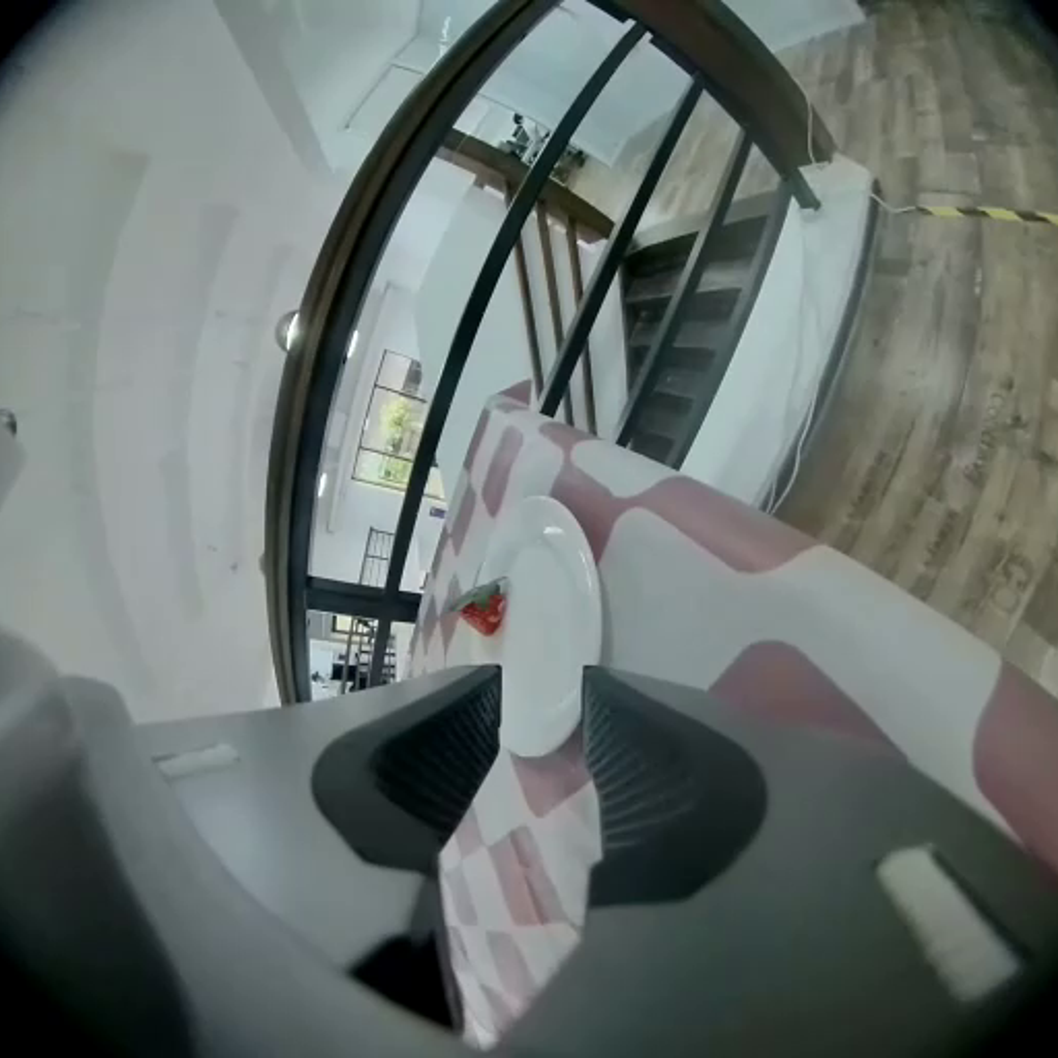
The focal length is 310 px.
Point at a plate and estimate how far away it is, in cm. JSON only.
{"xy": [550, 602], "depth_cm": 17.7}
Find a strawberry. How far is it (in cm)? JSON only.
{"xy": [484, 610], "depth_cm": 22.6}
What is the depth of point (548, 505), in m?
0.190
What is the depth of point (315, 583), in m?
0.547
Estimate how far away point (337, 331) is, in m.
0.372
